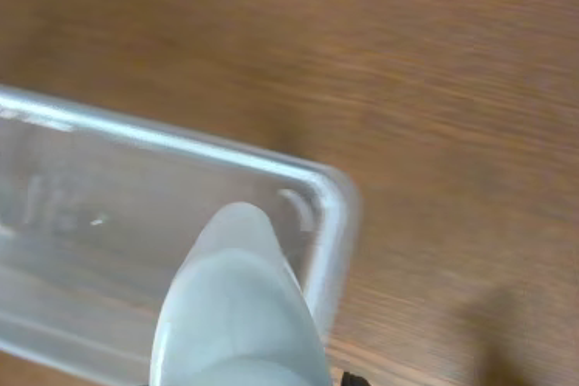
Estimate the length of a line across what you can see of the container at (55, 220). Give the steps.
Actual size ≈ 19.3 cm
Edges: (23, 355), (83, 105)
Apparent size = √((83 - 23)² + (355 - 105)²) = 257 px
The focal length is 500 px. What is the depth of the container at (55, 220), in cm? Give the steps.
Depth = focal length × actual size / apparent size = 500 × 19.3 / 257 = 37.5 cm
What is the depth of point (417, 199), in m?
0.318
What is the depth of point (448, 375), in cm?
32.2
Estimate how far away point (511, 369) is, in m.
0.314
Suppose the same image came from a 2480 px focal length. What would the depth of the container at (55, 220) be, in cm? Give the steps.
Depth = focal length × actual size / apparent size = 2480 × 19.3 / 257 = 186.2 cm
